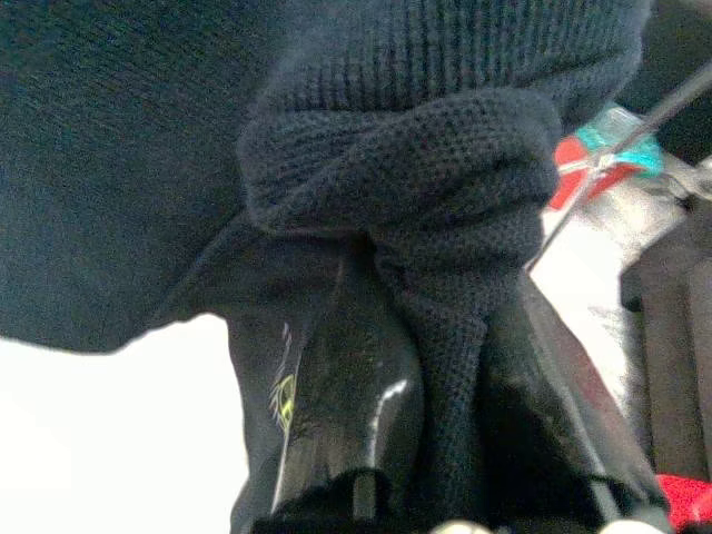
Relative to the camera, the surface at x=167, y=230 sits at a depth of 10.3 centimeters.
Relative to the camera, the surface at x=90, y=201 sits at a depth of 9.8 centimeters.
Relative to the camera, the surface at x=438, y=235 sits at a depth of 5.9 centimeters.
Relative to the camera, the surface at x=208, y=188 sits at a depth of 9.5 centimeters.
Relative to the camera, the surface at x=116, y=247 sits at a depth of 10.5 centimeters.
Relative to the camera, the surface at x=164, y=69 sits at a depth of 8.0 centimeters.
